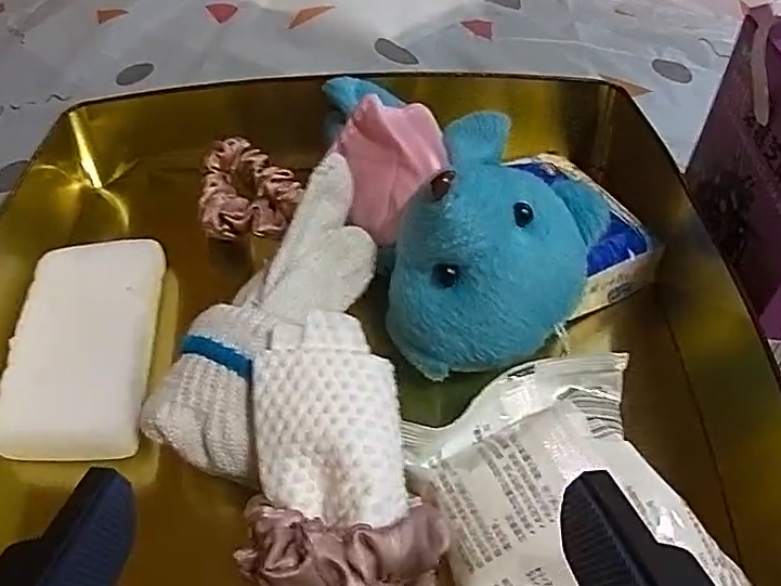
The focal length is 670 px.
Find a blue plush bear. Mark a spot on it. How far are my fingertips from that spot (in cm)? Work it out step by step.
Where the fingertips would meet: at (344, 468), depth ≈ 13.1 cm
Blue plush bear: at (486, 258), depth ≈ 20.4 cm
Ahead = object depth − fingertip depth = 20.4 − 13.1 = 7.3 cm
Right of the fingertips ≈ 4.4 cm
Down from the fingertips ≈ -4.6 cm
Straight-line distance = √(ahead² + right² + down²) = √(7.3² + 4.4² + (-4.6)²) = 9.7 cm
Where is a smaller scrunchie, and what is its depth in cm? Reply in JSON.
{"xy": [251, 195], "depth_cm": 29.7}
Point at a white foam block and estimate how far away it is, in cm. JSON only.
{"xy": [70, 390], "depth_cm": 22.6}
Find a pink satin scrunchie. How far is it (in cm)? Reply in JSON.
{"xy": [384, 571], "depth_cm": 15.8}
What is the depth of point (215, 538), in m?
0.206
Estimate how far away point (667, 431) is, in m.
0.223
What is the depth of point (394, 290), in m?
0.227
